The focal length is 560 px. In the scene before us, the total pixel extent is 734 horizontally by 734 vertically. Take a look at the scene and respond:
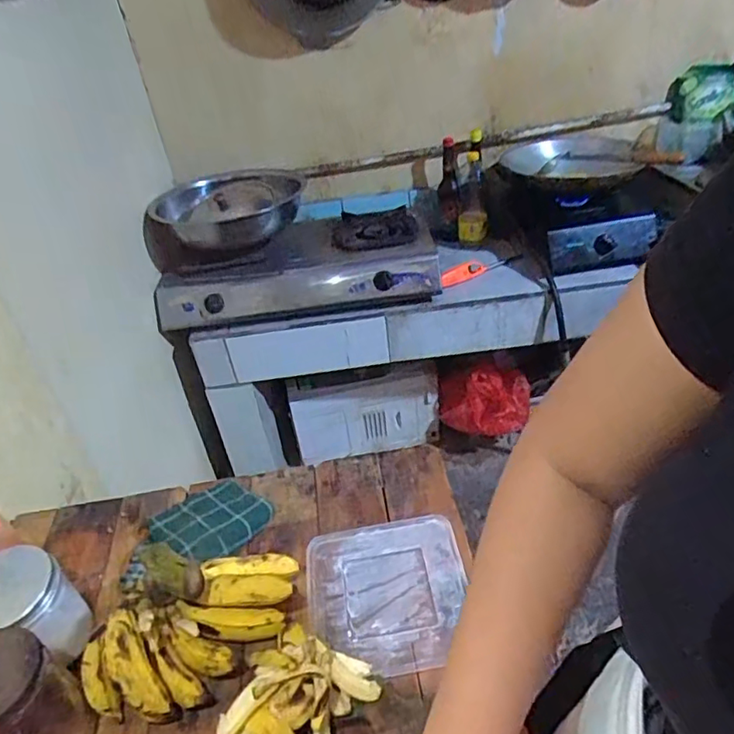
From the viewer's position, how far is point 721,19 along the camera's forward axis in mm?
1512

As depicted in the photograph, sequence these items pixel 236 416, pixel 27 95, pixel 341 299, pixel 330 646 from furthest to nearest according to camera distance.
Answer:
pixel 236 416 > pixel 341 299 > pixel 27 95 > pixel 330 646

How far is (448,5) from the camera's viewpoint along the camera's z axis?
5.053ft

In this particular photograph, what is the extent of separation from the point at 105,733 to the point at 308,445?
1206 millimetres

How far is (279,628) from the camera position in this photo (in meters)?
0.563

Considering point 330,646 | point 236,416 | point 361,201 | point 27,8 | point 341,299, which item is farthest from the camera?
point 361,201

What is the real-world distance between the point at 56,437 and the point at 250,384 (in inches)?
23.94

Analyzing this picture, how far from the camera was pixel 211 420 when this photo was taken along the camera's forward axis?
149.5cm

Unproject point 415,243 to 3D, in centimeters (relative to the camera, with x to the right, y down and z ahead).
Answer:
(12.3, -31.7, 144.2)

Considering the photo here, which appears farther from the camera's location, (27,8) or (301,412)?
(301,412)

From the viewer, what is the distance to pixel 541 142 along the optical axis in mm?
1657

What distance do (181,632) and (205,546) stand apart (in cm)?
10.6

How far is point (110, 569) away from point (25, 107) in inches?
33.04

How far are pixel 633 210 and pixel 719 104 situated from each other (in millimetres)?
418

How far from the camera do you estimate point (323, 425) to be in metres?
1.696

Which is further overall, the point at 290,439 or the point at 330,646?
the point at 290,439

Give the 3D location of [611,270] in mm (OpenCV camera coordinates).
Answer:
(607, -240, 1392)

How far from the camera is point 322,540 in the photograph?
2.174 ft

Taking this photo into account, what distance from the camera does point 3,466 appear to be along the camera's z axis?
2.490 feet

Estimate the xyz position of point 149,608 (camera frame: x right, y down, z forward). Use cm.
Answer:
(-20.8, 23.1, 53.6)

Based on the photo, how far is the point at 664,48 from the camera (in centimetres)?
155.9

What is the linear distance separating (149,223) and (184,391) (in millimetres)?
421

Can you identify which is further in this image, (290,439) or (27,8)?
(290,439)
